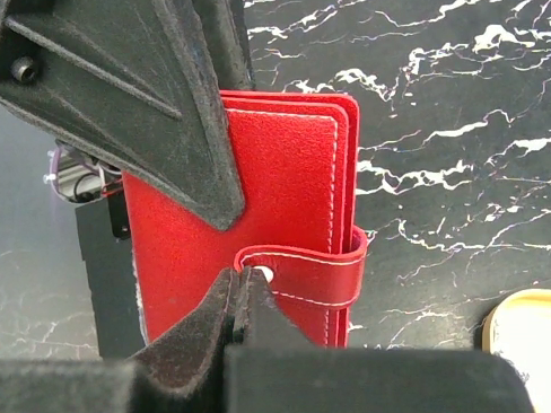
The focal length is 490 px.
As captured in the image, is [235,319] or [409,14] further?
[409,14]

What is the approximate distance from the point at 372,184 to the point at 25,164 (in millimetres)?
412

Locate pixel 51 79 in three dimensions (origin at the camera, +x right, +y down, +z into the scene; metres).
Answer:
(-0.064, -0.036, 0.138)

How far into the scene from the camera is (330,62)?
54.3 cm

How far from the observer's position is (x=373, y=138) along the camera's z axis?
19.92 inches

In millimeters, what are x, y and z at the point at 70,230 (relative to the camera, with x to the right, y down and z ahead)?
(-231, 28, 546)

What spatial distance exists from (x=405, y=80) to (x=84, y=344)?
0.435m

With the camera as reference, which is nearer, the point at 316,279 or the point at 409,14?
the point at 316,279

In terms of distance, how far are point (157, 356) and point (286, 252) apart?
0.236 feet

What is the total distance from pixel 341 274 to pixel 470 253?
0.348 metres

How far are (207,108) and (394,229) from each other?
370 millimetres

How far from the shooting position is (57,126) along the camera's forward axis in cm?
13.9

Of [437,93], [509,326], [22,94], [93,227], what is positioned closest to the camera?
[22,94]

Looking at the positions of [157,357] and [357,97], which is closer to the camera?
[157,357]

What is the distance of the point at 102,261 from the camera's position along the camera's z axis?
52.5 cm

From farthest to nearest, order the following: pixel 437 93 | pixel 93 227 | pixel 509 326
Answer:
pixel 93 227
pixel 437 93
pixel 509 326

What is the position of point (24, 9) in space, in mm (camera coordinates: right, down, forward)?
(-63, -49, 122)

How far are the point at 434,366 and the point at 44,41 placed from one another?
0.421ft

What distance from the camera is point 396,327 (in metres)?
0.444

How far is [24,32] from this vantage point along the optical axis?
0.124 metres

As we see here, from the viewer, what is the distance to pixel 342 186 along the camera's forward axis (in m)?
0.136

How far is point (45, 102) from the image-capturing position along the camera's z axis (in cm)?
14.0

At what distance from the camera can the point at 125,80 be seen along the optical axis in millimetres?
133
